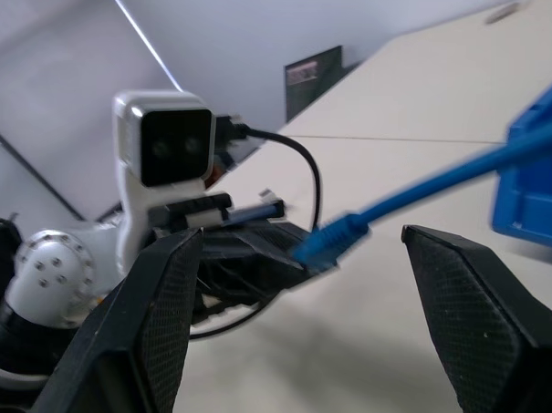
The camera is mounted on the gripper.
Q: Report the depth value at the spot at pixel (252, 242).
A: Approx. 6 in
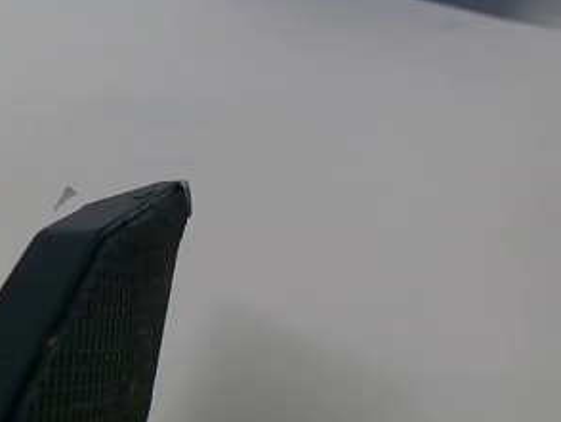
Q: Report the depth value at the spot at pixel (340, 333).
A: Approx. 5 in
